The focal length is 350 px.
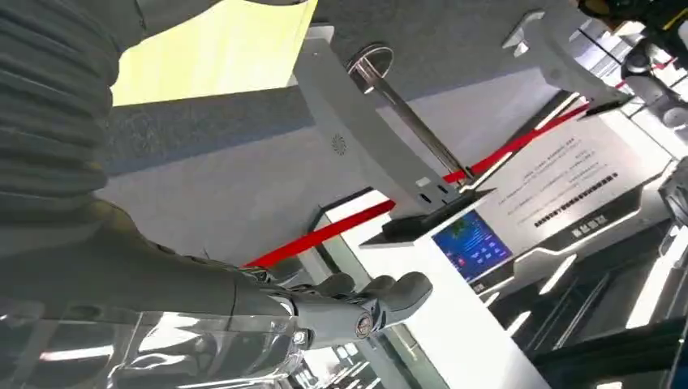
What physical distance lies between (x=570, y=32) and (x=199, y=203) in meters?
4.36

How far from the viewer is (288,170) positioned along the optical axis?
96.02 inches

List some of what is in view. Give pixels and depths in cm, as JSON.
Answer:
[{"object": "white kiosk", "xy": [357, 138], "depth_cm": 138.3}]

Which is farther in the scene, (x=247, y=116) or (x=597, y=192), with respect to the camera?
(x=597, y=192)

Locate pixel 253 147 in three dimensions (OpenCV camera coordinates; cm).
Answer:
(-51.9, -28.6, 200.1)

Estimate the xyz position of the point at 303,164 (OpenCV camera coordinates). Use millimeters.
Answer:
(-291, -231, 2515)

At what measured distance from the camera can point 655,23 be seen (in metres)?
1.39

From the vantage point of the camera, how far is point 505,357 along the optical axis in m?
3.13

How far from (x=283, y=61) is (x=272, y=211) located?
2.32 meters

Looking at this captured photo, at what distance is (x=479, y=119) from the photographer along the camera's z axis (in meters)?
4.34

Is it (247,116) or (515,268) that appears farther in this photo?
(515,268)

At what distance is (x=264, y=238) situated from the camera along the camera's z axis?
312.4 cm

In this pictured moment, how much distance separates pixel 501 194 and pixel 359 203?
3.93m

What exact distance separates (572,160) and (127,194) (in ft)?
20.98

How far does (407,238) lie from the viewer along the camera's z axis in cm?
115.2

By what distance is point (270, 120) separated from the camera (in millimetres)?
1901

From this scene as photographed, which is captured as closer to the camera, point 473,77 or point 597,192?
point 473,77

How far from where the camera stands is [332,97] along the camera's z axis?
4.833 ft
